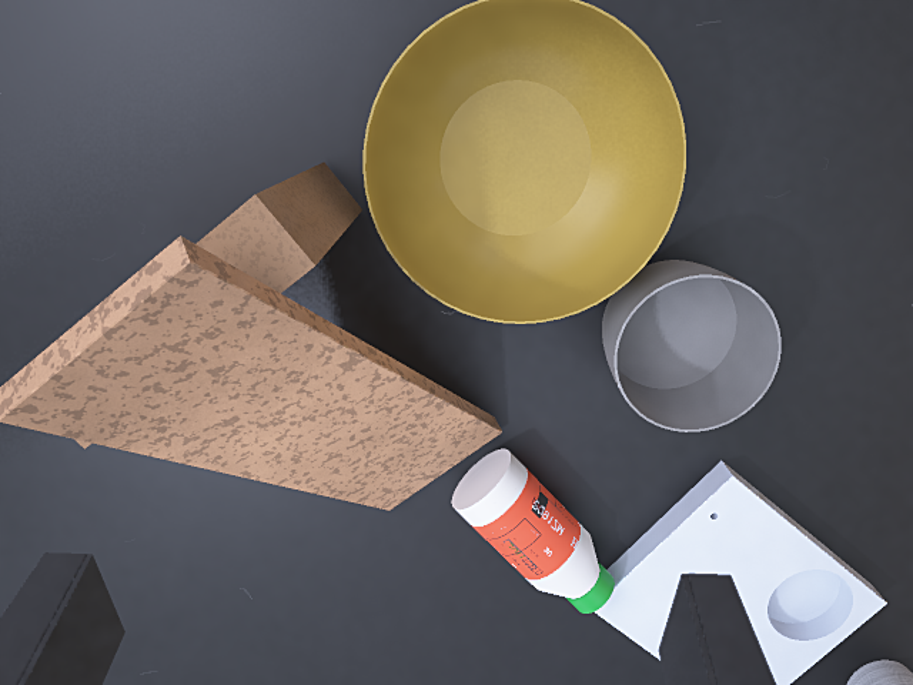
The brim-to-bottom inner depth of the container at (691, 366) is 50 millimeters.
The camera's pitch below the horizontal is 72 degrees.
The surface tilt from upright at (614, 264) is 20 degrees.
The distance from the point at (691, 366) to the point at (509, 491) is 130 millimeters.
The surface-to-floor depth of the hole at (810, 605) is 17 millimeters.
